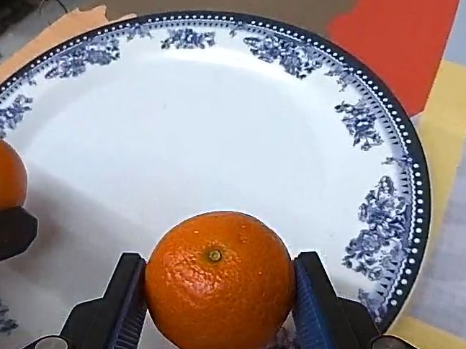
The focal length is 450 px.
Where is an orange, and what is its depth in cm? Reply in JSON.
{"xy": [217, 278], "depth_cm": 9.7}
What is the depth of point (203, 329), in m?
0.096
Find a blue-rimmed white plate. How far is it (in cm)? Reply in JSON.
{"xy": [145, 125], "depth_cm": 20.5}
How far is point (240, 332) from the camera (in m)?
0.096
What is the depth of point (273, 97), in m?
0.210
